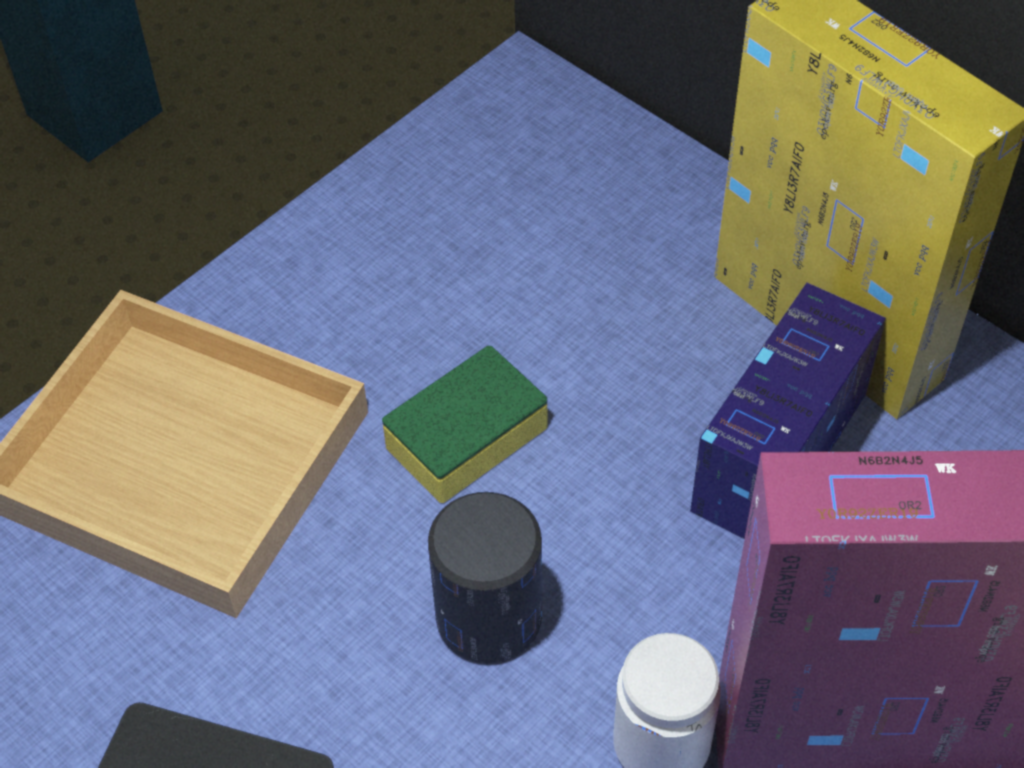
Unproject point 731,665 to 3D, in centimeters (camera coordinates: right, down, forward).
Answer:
(13.4, 17.2, 102.6)

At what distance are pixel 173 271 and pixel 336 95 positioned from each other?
425 millimetres

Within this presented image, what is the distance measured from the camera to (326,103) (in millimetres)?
2671

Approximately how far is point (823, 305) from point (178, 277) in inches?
56.92

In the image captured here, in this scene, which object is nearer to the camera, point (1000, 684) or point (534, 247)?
point (1000, 684)

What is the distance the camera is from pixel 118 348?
131.3 centimetres

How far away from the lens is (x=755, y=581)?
91.2 cm

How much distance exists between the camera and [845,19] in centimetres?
111.3

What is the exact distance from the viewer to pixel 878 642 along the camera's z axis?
93.9cm

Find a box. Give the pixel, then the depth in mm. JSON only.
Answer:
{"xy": [864, 181], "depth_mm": 1134}

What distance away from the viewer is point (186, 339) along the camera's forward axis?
4.273 feet

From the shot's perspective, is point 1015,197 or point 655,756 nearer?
point 655,756

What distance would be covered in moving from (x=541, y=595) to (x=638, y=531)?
0.111 metres

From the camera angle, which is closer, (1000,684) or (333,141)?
(1000,684)

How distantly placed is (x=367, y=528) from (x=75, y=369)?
0.259 metres

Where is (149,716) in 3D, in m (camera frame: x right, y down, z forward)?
(-0.243, 0.222, 1.122)

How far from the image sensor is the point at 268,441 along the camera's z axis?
4.130ft

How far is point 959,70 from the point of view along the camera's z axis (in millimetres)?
1082
